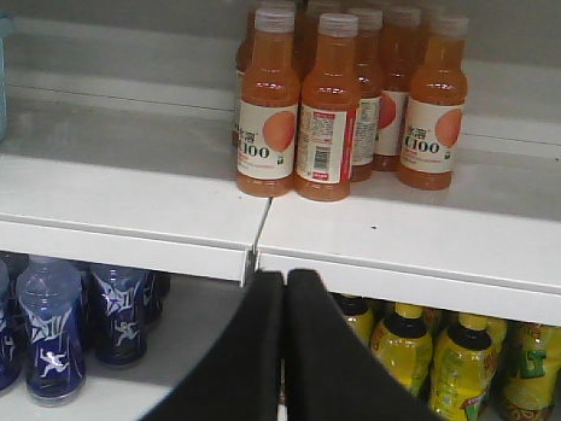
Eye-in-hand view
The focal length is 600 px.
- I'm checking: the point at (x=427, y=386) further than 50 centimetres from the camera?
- yes
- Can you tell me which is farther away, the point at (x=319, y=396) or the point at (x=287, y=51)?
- the point at (x=287, y=51)
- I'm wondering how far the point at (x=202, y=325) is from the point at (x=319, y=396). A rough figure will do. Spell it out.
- eighty-seven centimetres
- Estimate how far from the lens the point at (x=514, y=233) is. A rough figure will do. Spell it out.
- sixty-two centimetres
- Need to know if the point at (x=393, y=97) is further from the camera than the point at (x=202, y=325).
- no
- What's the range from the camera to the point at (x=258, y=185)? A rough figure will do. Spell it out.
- sixty-five centimetres
